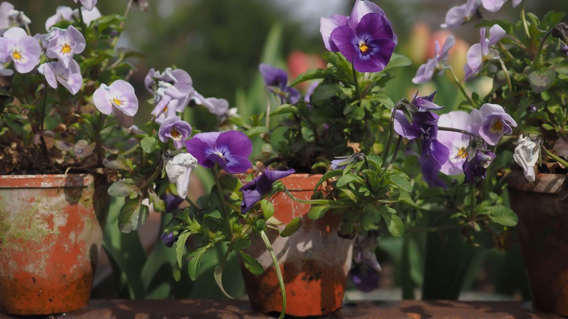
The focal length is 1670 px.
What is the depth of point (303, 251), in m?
1.30
